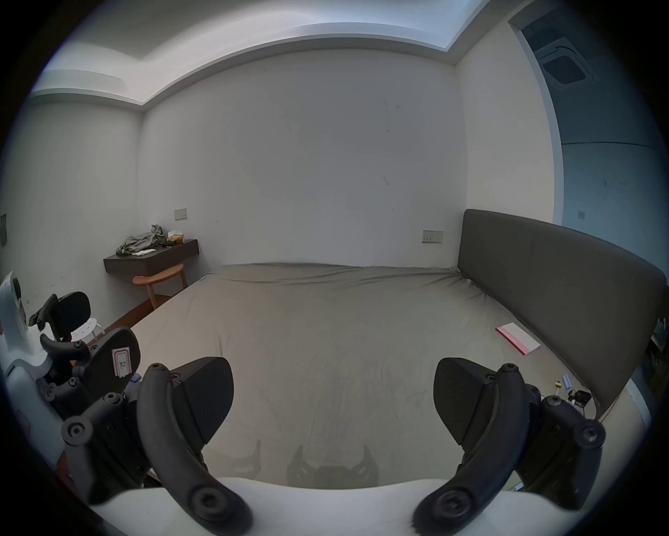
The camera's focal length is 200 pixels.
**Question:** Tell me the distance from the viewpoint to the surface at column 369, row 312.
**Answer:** Approximately 90.2 centimeters.

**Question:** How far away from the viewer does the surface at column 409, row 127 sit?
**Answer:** Roughly 115.3 centimeters.

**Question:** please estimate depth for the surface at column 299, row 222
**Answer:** It's 143.1 centimeters away.

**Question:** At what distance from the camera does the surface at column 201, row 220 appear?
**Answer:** Maybe 145.6 centimeters.

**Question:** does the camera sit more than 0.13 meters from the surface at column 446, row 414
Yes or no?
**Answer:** No.

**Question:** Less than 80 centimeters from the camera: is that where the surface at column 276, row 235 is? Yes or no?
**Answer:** No.

